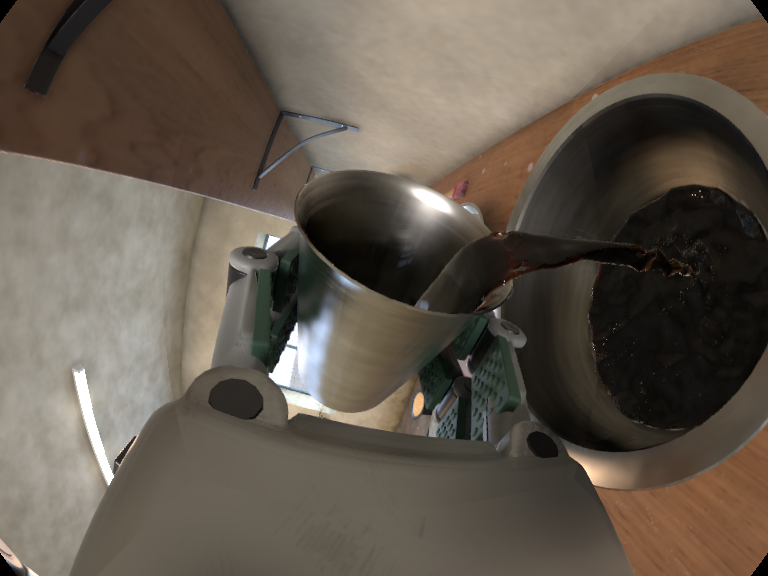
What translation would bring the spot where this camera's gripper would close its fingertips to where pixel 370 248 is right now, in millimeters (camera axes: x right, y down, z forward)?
(0, -30, 6)

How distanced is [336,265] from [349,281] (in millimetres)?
74

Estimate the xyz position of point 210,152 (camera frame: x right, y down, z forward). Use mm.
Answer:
(-260, -203, 332)

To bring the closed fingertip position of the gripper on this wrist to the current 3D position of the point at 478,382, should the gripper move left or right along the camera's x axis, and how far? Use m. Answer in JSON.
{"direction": "right", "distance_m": 0.037}

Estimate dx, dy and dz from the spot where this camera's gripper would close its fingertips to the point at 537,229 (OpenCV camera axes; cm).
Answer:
(10.4, -4.8, 3.0)

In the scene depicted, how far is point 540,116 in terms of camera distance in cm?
29.7

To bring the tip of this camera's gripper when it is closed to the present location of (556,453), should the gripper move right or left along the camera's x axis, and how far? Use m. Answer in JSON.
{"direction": "right", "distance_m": 0.041}

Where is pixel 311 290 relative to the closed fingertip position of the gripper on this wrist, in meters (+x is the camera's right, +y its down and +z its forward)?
(-0.015, -0.010, -0.048)

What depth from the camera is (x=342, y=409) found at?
0.130 m

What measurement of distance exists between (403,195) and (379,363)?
7.2 cm

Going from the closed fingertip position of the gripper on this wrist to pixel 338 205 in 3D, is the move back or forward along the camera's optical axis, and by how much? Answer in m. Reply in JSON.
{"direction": "back", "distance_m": 0.020}

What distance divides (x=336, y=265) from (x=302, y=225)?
0.195 feet

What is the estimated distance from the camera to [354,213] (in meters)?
0.117

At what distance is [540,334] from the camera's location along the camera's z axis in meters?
0.153

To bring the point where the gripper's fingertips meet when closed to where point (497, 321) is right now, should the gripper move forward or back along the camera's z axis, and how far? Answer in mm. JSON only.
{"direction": "back", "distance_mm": 32}

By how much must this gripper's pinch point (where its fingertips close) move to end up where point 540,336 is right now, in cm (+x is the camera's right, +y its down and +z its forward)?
(10.3, 1.9, 2.4)

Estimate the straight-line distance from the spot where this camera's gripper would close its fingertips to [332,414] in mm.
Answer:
2976

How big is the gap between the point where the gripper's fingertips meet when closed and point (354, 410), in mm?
51

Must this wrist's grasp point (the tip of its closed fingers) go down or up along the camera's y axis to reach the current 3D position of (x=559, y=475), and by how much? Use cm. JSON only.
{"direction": "down", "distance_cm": 2.2}

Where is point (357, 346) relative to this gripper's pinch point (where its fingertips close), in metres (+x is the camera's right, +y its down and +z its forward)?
(-0.001, 0.007, -0.046)
